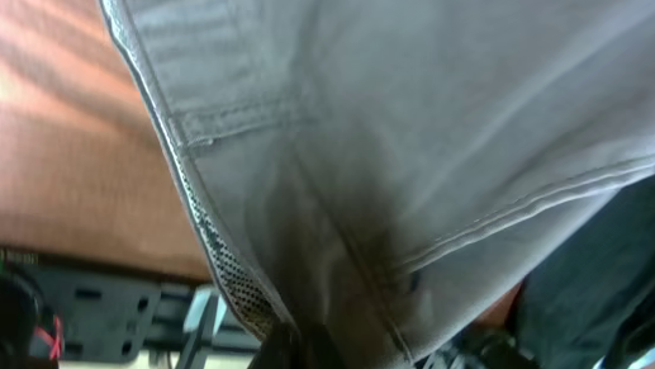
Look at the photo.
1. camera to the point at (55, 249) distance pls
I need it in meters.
Approximately 0.253 m
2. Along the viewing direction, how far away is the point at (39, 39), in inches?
Approximately 8.5 in
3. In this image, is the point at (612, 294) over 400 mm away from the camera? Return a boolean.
True
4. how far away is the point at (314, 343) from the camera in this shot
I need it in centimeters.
Approximately 7.9 cm
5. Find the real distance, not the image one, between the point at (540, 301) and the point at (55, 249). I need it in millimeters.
Approximately 543 mm
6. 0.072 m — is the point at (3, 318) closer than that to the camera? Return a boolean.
False
